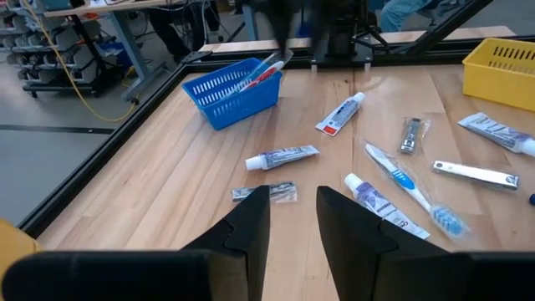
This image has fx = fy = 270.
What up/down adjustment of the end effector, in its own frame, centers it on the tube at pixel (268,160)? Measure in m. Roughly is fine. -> It's 0.08 m down in the gripper's frame.
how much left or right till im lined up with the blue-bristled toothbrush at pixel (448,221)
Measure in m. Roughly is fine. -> Probably 0.17 m to the right.
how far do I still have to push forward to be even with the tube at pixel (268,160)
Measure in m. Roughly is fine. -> That'd be 0.25 m.
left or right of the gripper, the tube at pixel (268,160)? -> Left, I think.
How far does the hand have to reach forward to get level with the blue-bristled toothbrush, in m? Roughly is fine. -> The blue-bristled toothbrush is 0.14 m ahead.
